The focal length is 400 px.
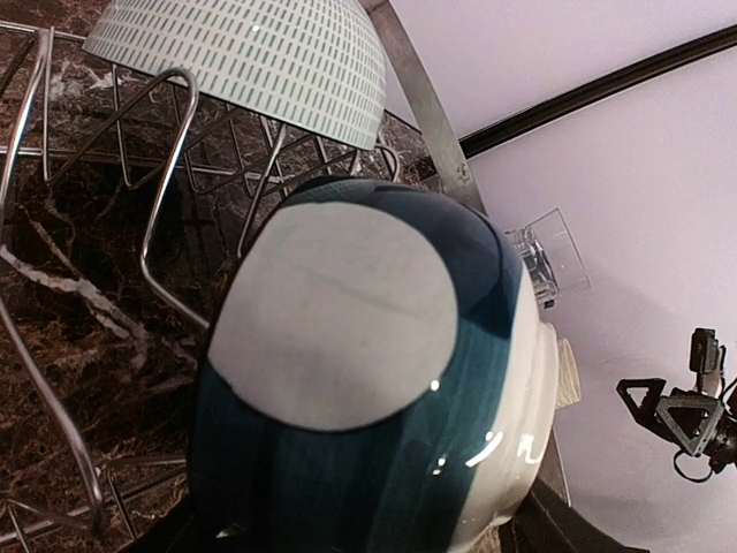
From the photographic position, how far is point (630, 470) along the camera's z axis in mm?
562

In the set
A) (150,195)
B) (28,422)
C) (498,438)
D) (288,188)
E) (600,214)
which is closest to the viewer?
(498,438)

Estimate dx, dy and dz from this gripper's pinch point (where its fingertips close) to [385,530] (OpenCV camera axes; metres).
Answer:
(0.001, -0.017, -0.042)

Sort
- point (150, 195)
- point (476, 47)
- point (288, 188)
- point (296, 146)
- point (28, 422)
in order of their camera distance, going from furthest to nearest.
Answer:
1. point (476, 47)
2. point (296, 146)
3. point (288, 188)
4. point (150, 195)
5. point (28, 422)

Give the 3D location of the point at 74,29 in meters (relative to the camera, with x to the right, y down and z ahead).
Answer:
(-0.143, -0.124, 0.134)

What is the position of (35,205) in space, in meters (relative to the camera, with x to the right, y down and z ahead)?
(-0.120, -0.027, 0.110)

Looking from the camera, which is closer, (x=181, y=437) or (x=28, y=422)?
(x=28, y=422)

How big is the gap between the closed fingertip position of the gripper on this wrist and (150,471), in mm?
84

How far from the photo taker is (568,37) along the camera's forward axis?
0.411m

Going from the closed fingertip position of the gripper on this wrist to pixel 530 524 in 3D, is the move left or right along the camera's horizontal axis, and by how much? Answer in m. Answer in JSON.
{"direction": "right", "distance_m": 0.033}

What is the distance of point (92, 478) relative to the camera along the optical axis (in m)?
0.099

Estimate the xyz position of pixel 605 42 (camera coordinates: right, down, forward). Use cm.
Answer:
(36.1, -34.6, 42.9)

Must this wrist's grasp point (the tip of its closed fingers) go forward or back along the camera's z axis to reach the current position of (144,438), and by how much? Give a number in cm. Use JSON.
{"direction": "forward", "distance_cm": 2.9}

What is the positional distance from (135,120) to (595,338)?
0.711m

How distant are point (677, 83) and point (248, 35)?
778 mm

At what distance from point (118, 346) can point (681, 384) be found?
778 mm

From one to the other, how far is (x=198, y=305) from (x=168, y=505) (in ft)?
0.277

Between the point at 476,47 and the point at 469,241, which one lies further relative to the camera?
the point at 476,47

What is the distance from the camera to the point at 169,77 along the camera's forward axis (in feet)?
0.228

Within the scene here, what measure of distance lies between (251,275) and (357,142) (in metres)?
0.055

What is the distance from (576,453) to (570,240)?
0.521 meters

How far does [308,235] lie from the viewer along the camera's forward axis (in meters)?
0.065

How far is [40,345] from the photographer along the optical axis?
101 millimetres

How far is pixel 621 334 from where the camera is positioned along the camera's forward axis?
578mm

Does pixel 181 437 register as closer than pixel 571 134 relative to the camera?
Yes

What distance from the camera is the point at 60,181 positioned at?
0.121 meters

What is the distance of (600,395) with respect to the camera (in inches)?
23.59
